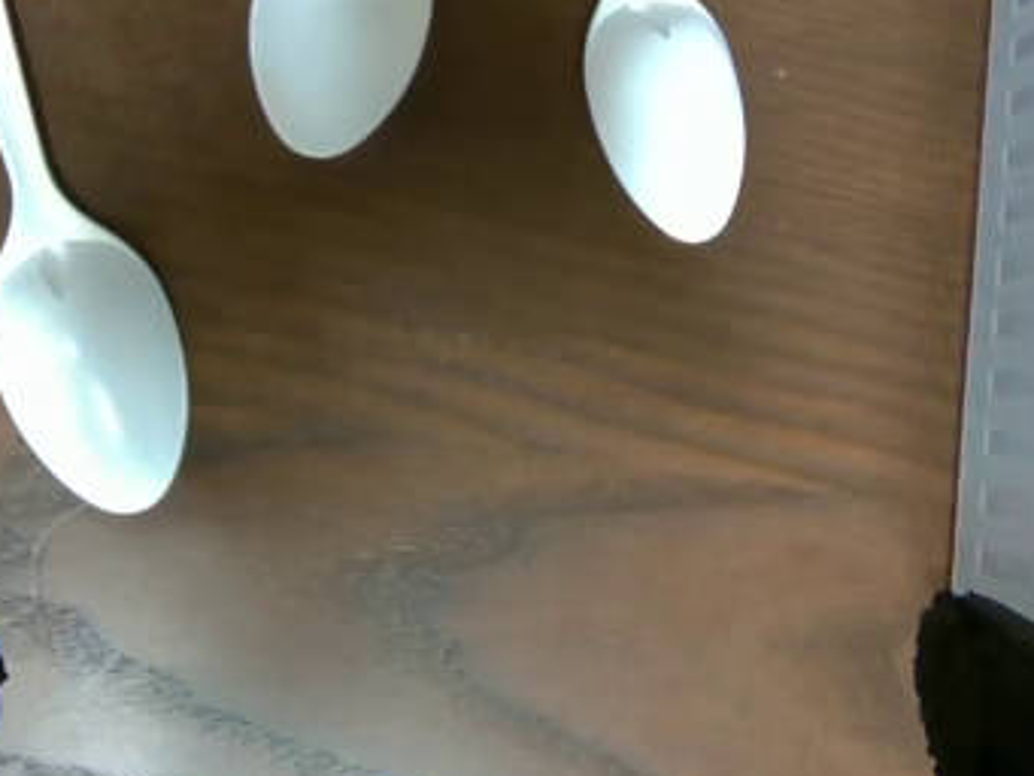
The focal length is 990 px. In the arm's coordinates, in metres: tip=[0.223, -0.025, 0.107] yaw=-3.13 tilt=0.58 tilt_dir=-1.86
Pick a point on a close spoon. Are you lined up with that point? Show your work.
Close spoon: pixel (80, 325)
Spot straight below the gripper: (336, 508)
Error right in the picture ≈ -0.054 m
Error up in the picture ≈ 0.038 m
Picture right, in the arm's axes = (cos(yaw), sin(yaw)) = (cos(-3.13), sin(-3.13)) = (-1.000, -0.012)
Picture up, in the arm's axes = (-sin(yaw), cos(yaw)) = (0.012, -1.000)
Move = error right × picture right + error up × picture up = -0.054 × (-1.000, -0.012) + 0.038 × (0.012, -1.000) = (0.054, -0.037) m
Goal = tip + move = (0.223, -0.025) + (0.054, -0.037) = (0.277, -0.062) m
Distance to move = √(0.054² + (-0.037)²) = 0.065 m
Lined up (within 0.02 m)? 0.065 ≥ 0.02, so no
